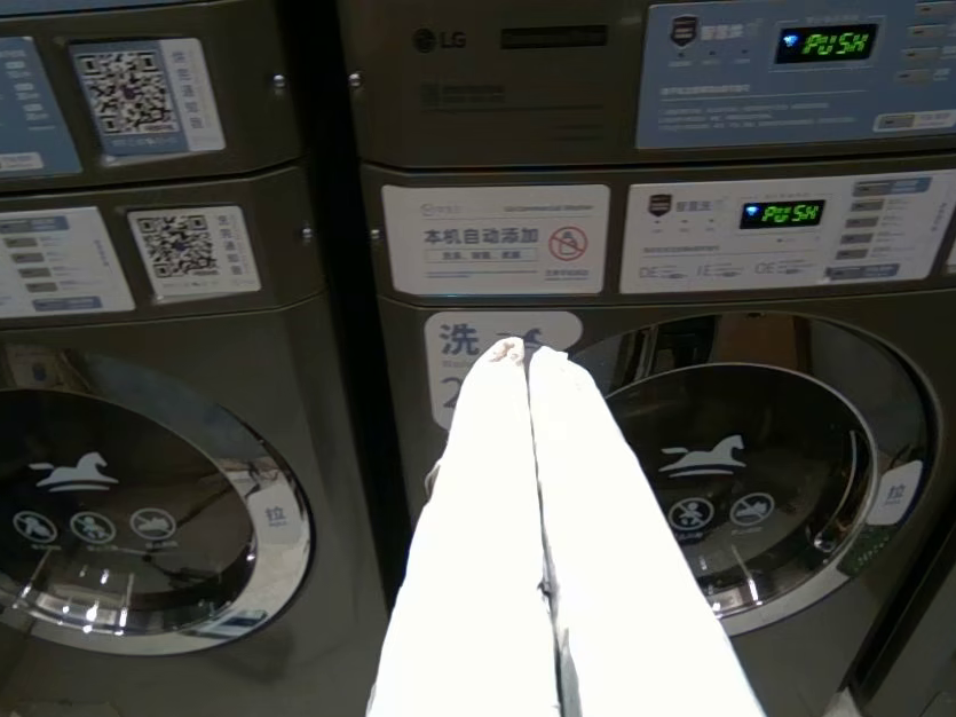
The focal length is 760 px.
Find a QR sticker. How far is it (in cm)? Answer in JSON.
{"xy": [123, 78], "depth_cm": 57.3}
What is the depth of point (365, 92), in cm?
59.5
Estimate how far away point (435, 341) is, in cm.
73.6
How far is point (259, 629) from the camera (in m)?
1.057
